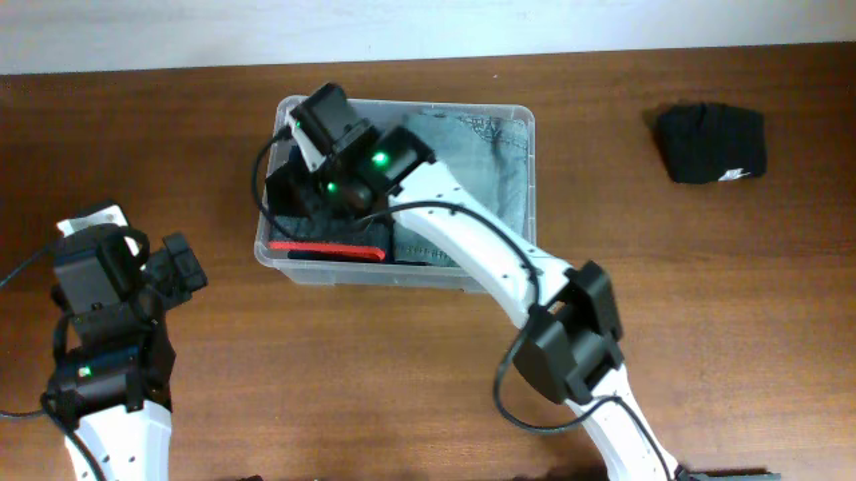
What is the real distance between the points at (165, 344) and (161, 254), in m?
0.144
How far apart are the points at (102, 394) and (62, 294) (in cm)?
21.4
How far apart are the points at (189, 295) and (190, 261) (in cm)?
3.9
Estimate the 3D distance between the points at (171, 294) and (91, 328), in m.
0.141
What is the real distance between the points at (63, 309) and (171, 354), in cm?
18.5
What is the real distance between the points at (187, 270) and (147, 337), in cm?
17.4
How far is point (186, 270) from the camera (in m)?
0.677
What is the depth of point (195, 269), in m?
0.681
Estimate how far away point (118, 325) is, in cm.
52.3
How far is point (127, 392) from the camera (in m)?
0.470
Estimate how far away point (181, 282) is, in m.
0.659
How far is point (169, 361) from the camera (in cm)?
52.6
